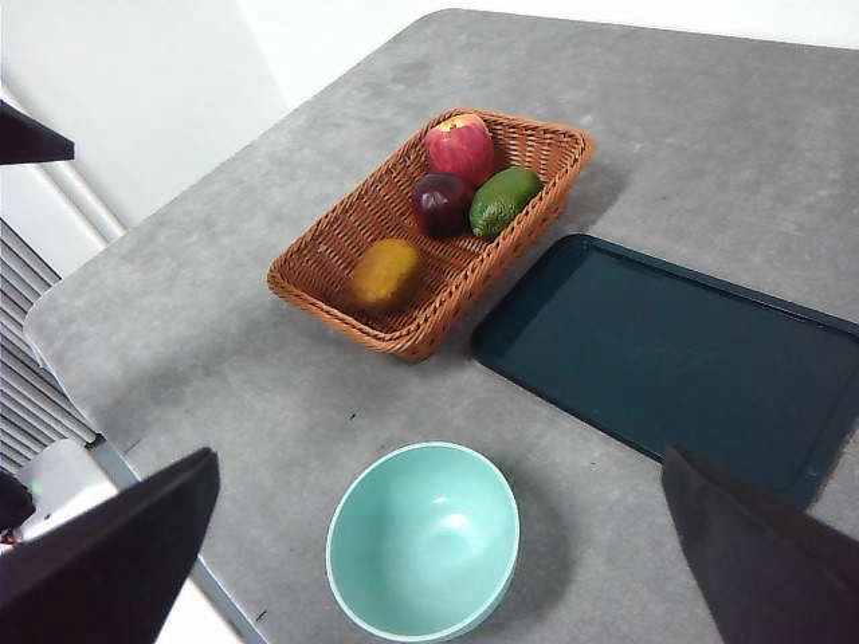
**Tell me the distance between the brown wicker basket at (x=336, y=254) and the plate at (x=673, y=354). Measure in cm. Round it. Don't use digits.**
thirty-three centimetres

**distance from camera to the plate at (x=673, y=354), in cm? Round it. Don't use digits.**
forty-six centimetres

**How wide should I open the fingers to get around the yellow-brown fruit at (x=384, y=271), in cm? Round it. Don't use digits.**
six centimetres

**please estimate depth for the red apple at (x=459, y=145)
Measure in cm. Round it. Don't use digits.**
fifty-nine centimetres

